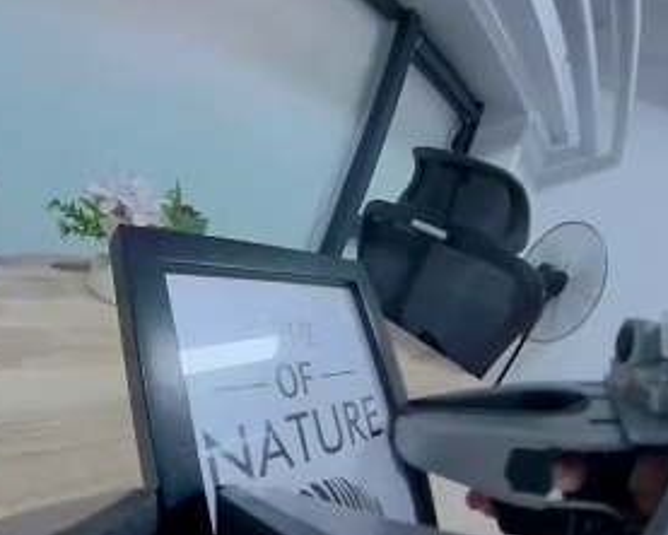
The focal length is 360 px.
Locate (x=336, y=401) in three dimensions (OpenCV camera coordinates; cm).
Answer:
(0.3, 5.7, 15.5)

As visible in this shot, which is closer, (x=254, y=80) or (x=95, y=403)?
(x=95, y=403)

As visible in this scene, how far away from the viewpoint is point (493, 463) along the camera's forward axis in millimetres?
143

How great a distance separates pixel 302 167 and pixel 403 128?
625 millimetres

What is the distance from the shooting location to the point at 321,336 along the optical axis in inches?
6.41

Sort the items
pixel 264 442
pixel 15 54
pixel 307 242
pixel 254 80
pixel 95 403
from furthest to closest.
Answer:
pixel 307 242 → pixel 254 80 → pixel 15 54 → pixel 95 403 → pixel 264 442

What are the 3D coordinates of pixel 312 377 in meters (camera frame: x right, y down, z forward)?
(-0.007, 0.046, 0.151)

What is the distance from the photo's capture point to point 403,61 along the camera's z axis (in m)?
1.401

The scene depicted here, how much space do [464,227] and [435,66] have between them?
1.145 m

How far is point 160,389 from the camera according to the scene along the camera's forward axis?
0.330 feet

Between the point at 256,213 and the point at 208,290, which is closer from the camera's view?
the point at 208,290

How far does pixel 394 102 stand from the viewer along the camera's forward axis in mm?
1440

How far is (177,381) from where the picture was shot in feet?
0.347

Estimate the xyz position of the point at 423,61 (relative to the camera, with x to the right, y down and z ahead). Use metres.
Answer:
(0.422, -0.861, 1.546)

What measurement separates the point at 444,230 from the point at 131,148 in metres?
0.779

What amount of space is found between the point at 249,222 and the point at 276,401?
1.138 m

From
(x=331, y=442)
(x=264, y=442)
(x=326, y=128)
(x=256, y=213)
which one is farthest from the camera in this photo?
(x=326, y=128)

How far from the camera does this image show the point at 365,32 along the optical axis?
133.1cm

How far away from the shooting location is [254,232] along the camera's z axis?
126.0 cm

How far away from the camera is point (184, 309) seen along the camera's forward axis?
0.119 metres

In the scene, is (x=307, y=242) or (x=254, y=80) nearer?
(x=254, y=80)

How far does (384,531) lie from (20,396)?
0.310 metres

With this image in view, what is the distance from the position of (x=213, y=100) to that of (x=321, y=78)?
0.445 meters
